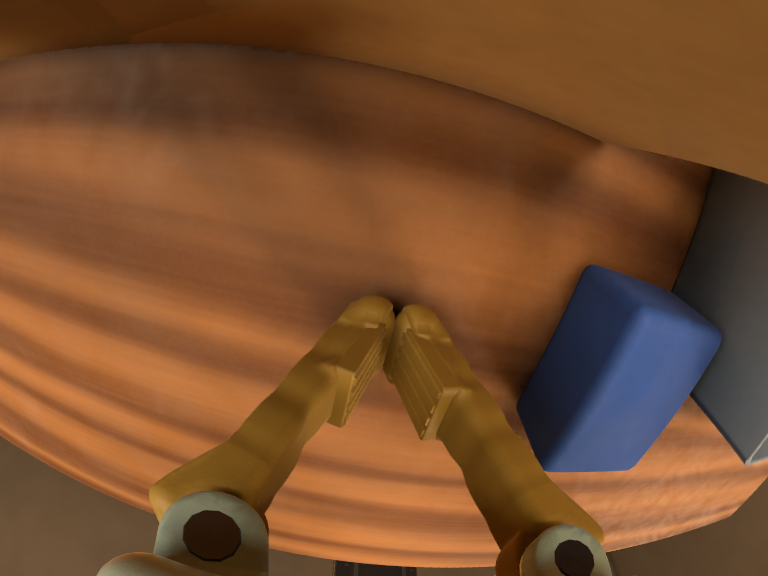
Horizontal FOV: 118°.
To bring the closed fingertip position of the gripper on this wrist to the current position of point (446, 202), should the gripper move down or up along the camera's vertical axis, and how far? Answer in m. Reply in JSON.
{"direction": "up", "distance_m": 0.045}

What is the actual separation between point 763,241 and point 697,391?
0.064 meters

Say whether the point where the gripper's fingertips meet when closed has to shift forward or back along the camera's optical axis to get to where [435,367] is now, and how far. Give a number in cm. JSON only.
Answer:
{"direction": "back", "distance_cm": 3.2}

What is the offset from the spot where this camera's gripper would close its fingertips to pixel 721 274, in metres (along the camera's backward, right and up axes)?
(0.030, 0.131, 0.022)

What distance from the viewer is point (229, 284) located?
13.3 centimetres

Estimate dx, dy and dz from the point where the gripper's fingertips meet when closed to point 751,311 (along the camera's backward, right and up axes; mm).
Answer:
(47, 130, 8)

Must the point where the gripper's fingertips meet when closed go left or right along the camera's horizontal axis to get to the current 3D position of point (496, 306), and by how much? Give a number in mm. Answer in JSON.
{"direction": "right", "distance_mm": 41}

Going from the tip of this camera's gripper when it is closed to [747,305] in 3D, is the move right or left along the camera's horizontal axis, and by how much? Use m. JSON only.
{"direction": "right", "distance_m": 0.130}

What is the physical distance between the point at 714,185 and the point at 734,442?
0.336ft

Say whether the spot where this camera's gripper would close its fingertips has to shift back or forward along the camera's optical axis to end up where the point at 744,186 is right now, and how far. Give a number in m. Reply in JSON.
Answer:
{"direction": "back", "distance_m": 0.043}

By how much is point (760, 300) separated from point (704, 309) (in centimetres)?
2.9

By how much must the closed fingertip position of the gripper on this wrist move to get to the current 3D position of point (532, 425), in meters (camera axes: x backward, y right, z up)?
(-0.001, 0.059, -0.039)

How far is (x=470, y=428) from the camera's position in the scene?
90mm

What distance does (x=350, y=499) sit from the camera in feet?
0.625

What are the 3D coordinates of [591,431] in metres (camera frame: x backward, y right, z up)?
(-0.112, 0.074, -0.051)

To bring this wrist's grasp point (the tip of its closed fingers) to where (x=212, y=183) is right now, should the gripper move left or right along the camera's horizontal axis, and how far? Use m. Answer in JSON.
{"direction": "left", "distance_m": 0.061}

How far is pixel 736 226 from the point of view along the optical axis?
3.83 inches

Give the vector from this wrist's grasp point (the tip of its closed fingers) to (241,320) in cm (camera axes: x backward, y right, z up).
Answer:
(-0.5, -5.8, 0.4)

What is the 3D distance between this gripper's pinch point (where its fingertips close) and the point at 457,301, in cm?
2.8

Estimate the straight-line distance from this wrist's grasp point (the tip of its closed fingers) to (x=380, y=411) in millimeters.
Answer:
46
